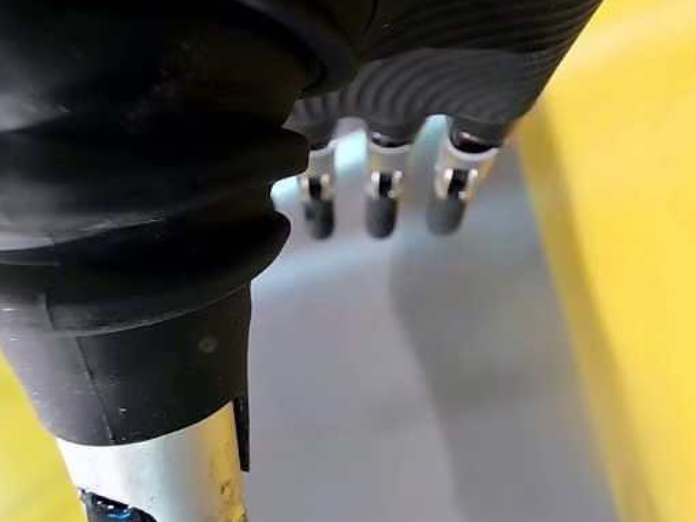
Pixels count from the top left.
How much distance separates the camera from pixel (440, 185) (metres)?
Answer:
Approximately 0.173m.
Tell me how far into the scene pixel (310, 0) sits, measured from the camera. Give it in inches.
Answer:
I'd say 2.3in.
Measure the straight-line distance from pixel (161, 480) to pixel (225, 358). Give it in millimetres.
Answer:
~27mm
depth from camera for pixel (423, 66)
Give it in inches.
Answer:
Roughly 3.7in from the viewpoint.
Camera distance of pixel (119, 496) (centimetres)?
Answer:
About 7.3cm from the camera.
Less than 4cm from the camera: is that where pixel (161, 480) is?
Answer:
No
